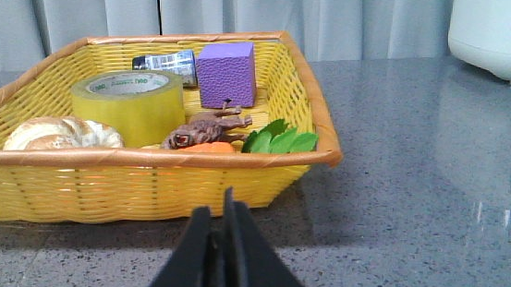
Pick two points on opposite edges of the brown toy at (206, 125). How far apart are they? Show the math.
Physical span ≈ 6.6 cm
Opposite edges: (174, 130), (251, 120)
Span in the image = √((251 - 174)² + (130 - 120)²) = 78 px
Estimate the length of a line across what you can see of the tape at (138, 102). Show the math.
Physical span ≈ 10.5 cm
Opposite edges: (73, 110), (183, 107)
Span in the image = √((183 - 73)² + (110 - 107)²) = 110 px
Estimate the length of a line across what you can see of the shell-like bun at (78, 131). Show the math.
Physical span ≈ 8.7 cm
Opposite edges: (11, 133), (116, 131)
Span in the image = √((116 - 11)² + (133 - 131)²) = 105 px
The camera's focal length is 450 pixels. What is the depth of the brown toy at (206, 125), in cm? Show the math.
Distance from the camera = focal length × physical span / span in the image = 450 × 6.6 / 78 = 38.1 cm
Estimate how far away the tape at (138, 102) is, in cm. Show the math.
Distance from the camera = focal length × physical span / span in the image = 450 × 10.5 / 110 = 43.0 cm
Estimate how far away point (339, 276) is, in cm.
26.0
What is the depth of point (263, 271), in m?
0.081
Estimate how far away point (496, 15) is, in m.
0.565
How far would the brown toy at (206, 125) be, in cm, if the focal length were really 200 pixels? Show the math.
Distance from the camera = focal length × physical span / span in the image = 200 × 6.6 / 78 = 16.9 cm
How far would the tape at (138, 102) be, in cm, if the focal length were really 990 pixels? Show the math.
Distance from the camera = focal length × physical span / span in the image = 990 × 10.5 / 110 = 94.5 cm
